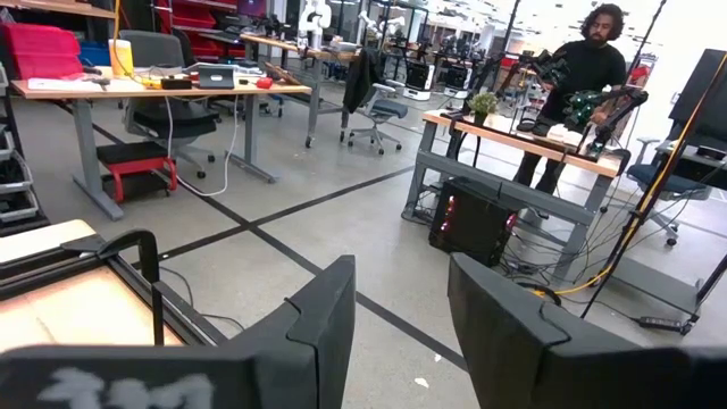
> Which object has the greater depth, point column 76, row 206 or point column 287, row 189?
point column 287, row 189
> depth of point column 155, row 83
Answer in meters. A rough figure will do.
2.1
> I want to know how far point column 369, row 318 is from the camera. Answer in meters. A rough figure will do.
1.9
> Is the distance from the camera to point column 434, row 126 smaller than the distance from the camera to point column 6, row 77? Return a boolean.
false
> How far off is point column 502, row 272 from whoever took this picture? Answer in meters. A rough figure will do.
2.5
